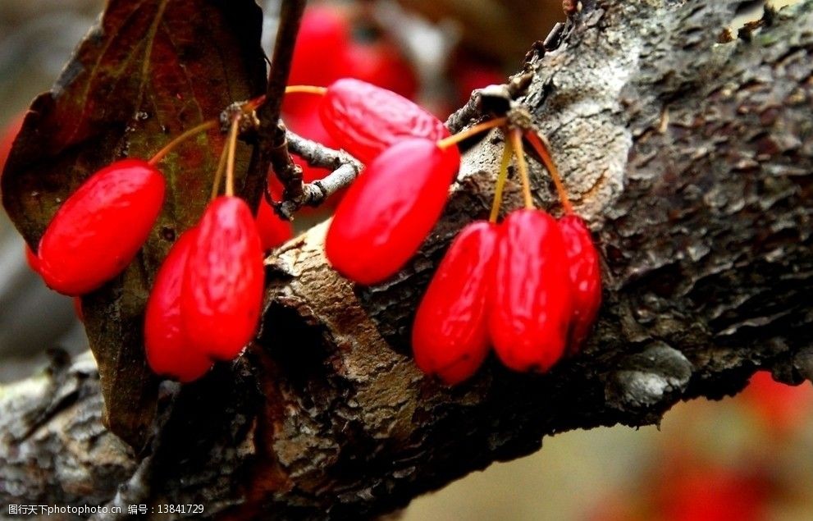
[request] Camera distance of the twig at (322, 185) in m? No need to be exact. Answer in JSON.
[reply] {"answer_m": 0.14}
[request] Which is nearer in depth, the point at (481, 188) or the cornelian cherry fruit at (223, 281)? Answer in JSON.
[reply] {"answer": "cornelian cherry fruit at (223, 281)"}
[request] What distance separates the berry stem at (501, 179) from the camera in m? No need to be exact. Answer in JSON.
[reply] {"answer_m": 0.12}
[request] How far away does the red berry at (458, 308) sit from the point where this was shot in m? No need to be exact. Answer in JSON.
[reply] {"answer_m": 0.12}
[request] Along the viewing direction, how far away is the point at (347, 313) in m? No need to be exact. Answer in JSON.
[reply] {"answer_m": 0.14}
[request] Which of the point at (283, 388) or the point at (78, 229) is the shorter distance from the camera? Answer in JSON.
[reply] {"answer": "point at (78, 229)"}
[request] Please estimate how far the cornelian cherry fruit at (223, 281) lies from the twig at (322, 185). Answer in m. No need to be exact. Answer in JSON.
[reply] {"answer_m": 0.03}
